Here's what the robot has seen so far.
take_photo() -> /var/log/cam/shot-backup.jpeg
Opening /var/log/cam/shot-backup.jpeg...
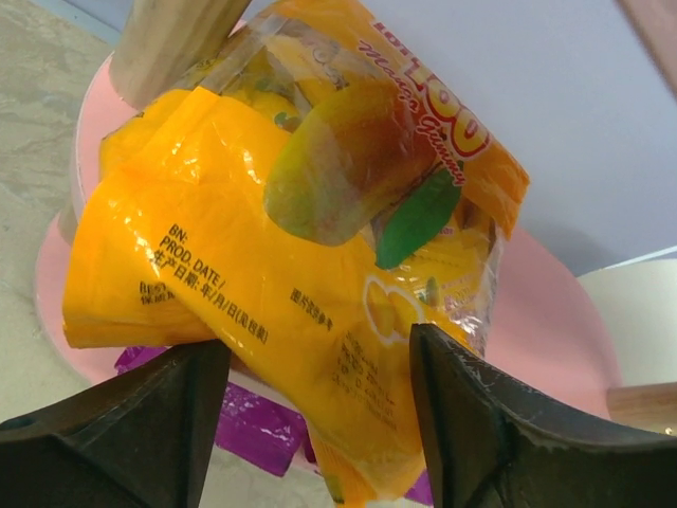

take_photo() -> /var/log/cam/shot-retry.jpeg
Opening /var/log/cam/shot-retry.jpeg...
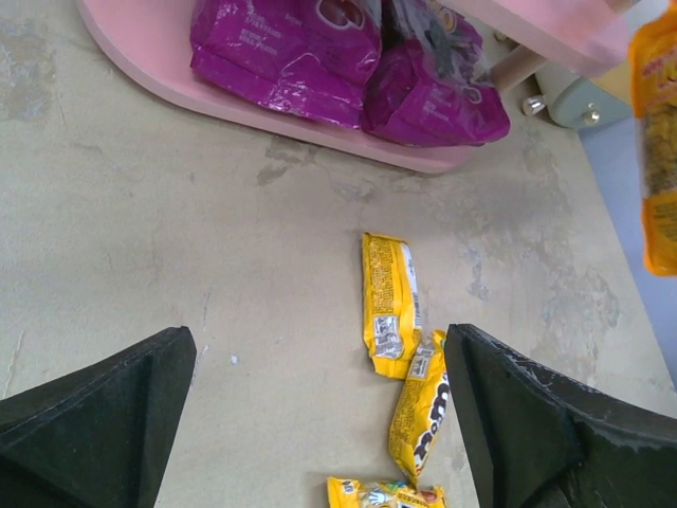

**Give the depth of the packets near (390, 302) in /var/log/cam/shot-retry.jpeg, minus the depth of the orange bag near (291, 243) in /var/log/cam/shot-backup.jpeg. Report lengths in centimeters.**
26.5

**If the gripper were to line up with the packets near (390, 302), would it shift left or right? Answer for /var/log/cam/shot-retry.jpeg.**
right

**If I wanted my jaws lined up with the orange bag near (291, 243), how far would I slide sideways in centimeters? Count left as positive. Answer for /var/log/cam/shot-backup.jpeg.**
+0.5

